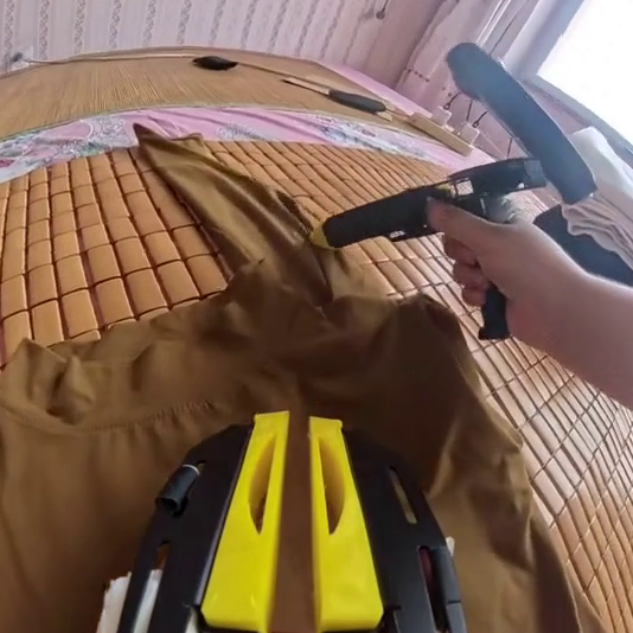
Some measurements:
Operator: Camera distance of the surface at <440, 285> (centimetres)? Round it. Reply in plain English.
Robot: That's 38 cm.
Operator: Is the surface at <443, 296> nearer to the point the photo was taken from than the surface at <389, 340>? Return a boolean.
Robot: false
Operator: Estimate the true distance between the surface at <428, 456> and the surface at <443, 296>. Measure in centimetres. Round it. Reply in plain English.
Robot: Straight line: 20 cm.
